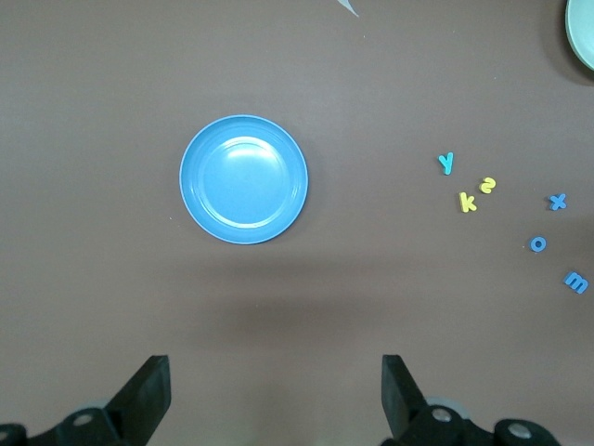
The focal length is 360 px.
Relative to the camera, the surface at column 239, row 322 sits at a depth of 61 cm.
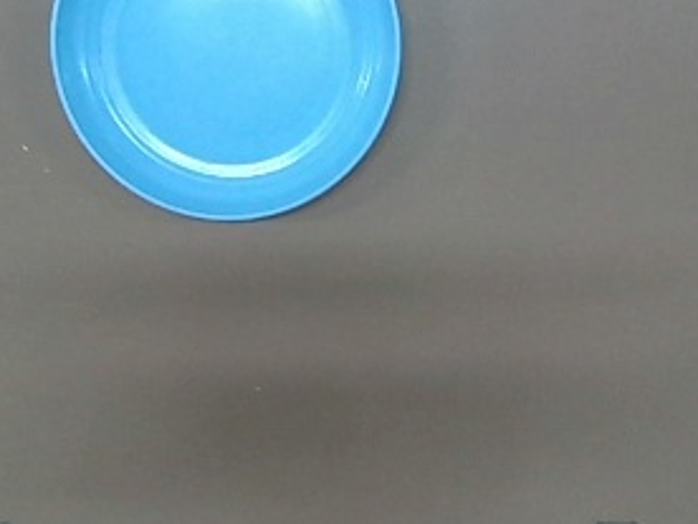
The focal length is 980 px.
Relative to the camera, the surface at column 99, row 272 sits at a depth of 60 cm.
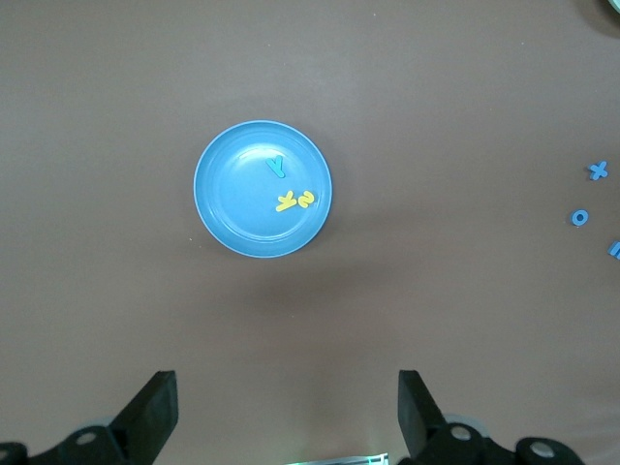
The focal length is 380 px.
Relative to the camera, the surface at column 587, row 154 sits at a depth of 57 cm.
